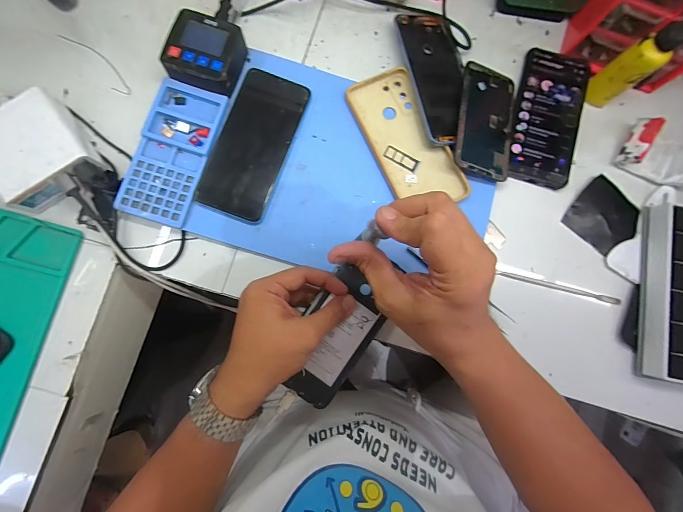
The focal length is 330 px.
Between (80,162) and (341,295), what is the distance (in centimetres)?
28.6

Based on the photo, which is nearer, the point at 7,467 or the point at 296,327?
the point at 296,327

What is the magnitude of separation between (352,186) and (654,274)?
0.35 m

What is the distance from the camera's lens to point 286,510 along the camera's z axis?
0.26 meters

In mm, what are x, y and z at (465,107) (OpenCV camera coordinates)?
(140, -168, 366)

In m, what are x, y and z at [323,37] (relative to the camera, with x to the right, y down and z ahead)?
(-0.021, -0.263, 0.391)

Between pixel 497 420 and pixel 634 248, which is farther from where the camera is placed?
pixel 634 248

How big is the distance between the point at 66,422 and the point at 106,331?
95 mm

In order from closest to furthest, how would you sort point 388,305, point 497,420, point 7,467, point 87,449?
point 388,305 < point 497,420 < point 7,467 < point 87,449

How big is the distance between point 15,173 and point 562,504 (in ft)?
1.86

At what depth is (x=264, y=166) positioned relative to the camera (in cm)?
34.8

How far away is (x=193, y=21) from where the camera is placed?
0.34m

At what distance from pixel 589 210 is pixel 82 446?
2.128 feet

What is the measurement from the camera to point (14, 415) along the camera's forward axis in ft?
1.04

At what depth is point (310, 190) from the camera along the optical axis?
0.36 meters

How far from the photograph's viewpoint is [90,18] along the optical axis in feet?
1.24

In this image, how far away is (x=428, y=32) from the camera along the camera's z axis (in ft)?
1.29

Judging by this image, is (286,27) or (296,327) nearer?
(296,327)

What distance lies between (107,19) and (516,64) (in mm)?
490

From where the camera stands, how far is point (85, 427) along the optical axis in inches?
14.36

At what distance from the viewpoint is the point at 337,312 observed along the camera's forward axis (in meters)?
0.31

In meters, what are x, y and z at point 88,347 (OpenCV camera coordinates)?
(-0.259, 0.093, 0.334)

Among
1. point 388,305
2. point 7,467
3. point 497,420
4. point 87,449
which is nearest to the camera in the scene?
point 388,305
